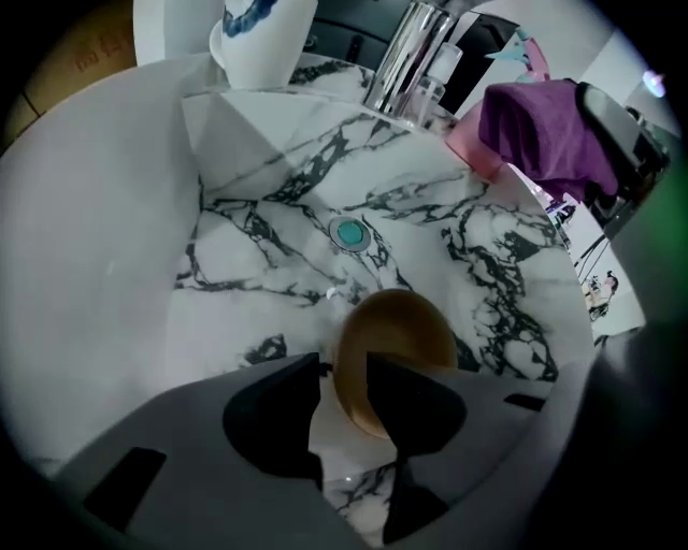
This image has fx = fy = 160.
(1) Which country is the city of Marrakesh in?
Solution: Marrakesh is in Morocco.
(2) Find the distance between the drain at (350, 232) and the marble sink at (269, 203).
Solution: 11.3 cm.
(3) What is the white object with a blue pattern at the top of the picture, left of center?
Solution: It is a white cup or mug with a handle.
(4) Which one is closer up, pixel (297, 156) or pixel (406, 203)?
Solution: Pixel (297, 156).
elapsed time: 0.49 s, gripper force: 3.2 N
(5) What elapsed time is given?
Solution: The elapsed time is 0.49 s.
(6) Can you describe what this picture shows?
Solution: A wide-angle view from a gripper shows a brown, rounded object between its dark fingertips over a white sink with black marble veining, with a cup, a bottle and a purple cloth around the far edge.
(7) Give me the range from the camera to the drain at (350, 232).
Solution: 21.0 cm.
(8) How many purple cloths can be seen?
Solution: There is one purple cloth.
